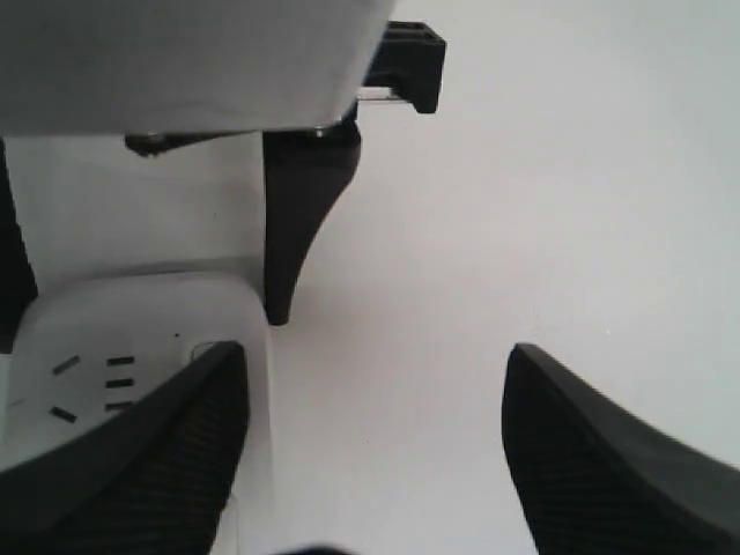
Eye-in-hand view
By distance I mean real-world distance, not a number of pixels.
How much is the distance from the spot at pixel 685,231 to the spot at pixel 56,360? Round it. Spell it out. nine inches
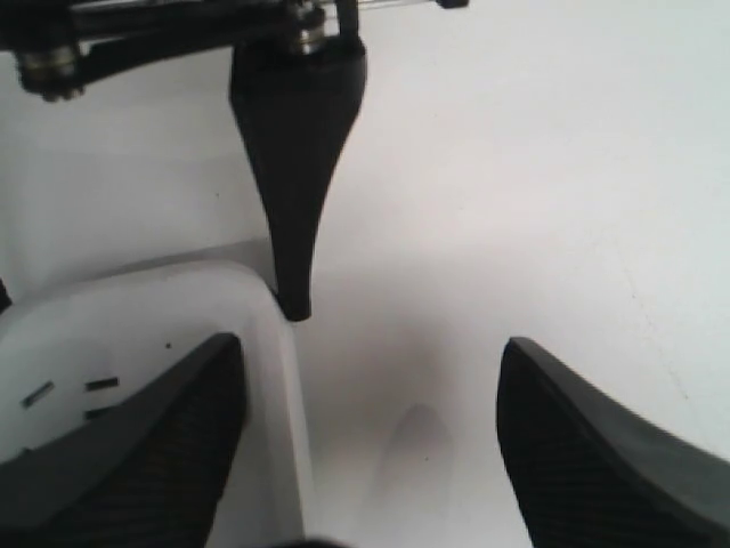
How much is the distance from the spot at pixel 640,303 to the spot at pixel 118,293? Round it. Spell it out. five inches
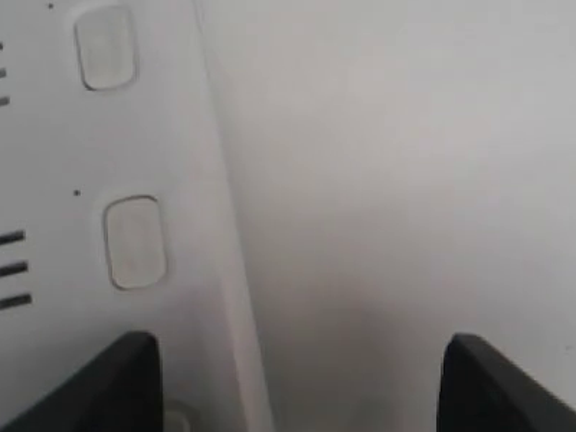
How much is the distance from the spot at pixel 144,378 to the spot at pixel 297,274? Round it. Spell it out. two inches
